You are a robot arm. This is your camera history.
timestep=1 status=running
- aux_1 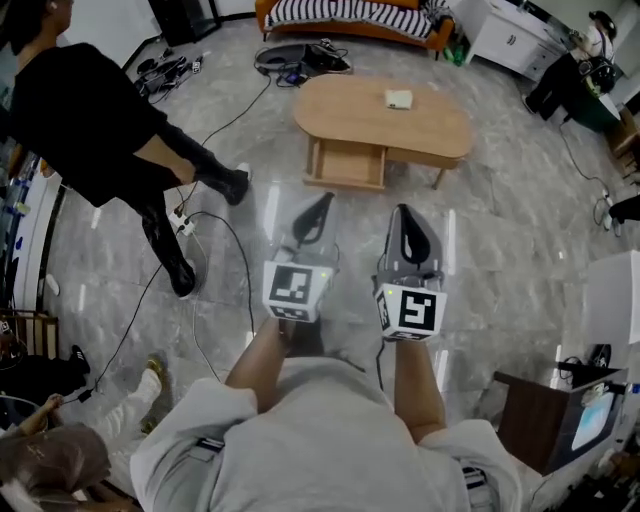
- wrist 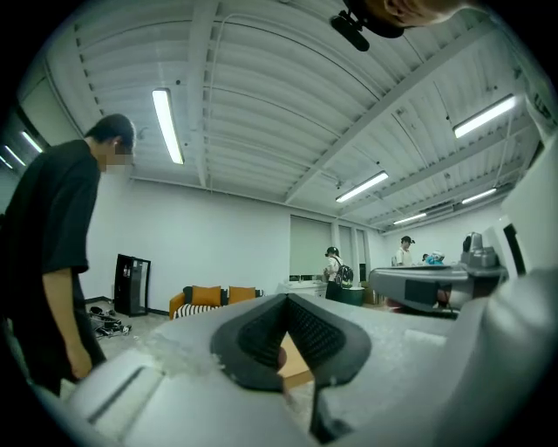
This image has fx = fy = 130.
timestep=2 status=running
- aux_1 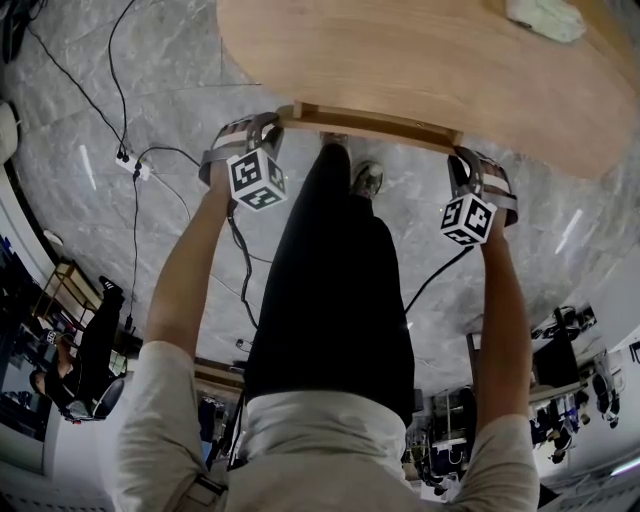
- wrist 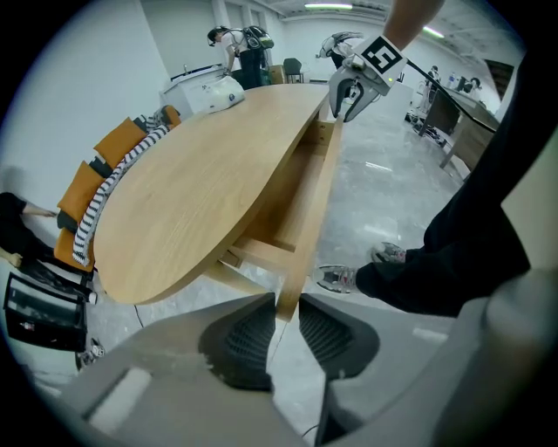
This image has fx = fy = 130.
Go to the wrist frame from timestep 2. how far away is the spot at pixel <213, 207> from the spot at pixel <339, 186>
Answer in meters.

~0.73m

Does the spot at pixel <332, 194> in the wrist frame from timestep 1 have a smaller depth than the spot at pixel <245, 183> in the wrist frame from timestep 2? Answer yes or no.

no

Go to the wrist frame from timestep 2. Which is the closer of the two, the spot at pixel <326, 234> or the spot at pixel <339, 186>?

the spot at pixel <326, 234>

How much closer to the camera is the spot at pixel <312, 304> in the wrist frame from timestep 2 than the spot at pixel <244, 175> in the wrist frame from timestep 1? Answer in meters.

2.28m

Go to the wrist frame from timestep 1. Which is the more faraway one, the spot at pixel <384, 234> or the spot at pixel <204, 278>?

the spot at pixel <384, 234>

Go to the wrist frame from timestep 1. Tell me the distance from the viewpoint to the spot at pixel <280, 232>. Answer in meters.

~3.01m

